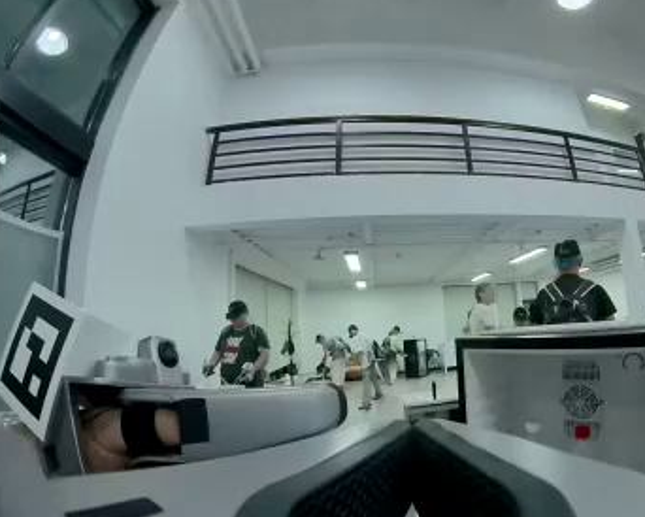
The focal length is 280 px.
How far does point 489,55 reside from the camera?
3126 millimetres

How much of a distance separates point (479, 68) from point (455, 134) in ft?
4.720

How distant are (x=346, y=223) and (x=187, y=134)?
207.1 centimetres

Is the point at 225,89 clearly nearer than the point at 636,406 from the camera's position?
No

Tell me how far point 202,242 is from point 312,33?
2.997m

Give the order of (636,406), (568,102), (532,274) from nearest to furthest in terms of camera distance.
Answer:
(636,406), (568,102), (532,274)

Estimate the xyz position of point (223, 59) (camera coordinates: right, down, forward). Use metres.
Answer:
(-1.513, -2.730, 3.741)

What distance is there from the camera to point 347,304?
608.2 centimetres

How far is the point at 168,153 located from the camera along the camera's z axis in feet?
9.607

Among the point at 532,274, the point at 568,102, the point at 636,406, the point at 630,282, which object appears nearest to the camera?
the point at 636,406

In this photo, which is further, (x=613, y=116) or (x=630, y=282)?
(x=613, y=116)

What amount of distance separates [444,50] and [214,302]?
178.66 inches

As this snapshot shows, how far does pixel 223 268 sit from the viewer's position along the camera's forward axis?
4.093 meters

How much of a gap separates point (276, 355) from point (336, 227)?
3.333m

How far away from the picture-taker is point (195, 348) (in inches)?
128.66

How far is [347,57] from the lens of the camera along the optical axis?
367.2 cm

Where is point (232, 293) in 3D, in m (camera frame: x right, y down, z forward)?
(-1.293, 0.482, 4.226)

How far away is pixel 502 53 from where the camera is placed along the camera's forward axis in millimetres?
3037

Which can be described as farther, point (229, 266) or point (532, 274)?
point (532, 274)

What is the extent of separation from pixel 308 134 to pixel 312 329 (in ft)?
13.167

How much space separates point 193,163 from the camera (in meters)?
3.368

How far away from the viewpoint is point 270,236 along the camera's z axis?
14.606ft

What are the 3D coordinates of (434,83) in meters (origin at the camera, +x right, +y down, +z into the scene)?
(1.353, -2.389, 3.356)
